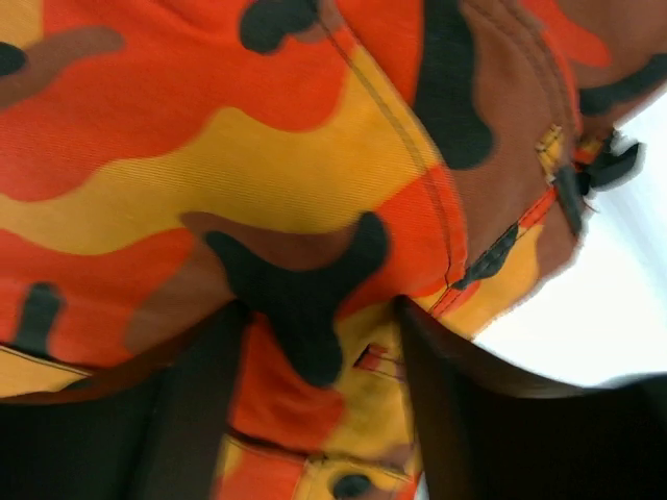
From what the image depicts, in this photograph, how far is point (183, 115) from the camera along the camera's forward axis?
12.4 cm

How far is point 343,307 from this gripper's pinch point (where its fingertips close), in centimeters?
1.9

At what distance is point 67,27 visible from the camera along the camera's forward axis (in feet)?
0.405

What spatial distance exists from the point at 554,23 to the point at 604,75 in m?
0.030

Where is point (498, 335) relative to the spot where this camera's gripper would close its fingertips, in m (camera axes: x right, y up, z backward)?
(0.089, -0.023, -0.061)

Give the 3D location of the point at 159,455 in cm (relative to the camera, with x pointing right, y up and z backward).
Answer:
(-3.2, -3.7, -7.5)

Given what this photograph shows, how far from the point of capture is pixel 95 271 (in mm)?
130

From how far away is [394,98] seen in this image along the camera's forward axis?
12.5 cm

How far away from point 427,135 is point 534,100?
37mm

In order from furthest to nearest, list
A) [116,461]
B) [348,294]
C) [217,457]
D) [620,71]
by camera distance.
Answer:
[620,71], [348,294], [217,457], [116,461]

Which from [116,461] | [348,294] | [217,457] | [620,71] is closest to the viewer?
[116,461]

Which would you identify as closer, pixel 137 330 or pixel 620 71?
pixel 137 330

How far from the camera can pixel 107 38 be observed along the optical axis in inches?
4.90

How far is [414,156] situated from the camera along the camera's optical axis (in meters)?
0.123

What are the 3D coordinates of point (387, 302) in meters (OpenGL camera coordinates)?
(0.017, -0.016, -0.133)

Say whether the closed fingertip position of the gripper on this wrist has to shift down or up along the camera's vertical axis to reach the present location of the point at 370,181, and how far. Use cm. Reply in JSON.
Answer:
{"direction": "up", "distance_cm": 4.0}

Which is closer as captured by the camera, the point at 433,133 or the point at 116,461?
the point at 116,461

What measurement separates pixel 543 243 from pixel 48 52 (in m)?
0.177

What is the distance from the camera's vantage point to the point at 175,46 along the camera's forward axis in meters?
0.127

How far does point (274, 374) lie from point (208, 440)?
0.132 ft

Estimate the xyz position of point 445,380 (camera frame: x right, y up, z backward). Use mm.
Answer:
(21, -25, -80)

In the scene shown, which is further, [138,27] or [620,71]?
[620,71]

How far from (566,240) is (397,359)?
83 millimetres

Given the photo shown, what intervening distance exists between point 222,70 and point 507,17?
9.2 centimetres

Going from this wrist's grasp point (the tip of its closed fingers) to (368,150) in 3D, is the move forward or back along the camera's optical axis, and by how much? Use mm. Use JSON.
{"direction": "back", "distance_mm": 27}

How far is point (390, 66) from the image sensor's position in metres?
0.129

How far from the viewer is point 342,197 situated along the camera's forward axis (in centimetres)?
12.3
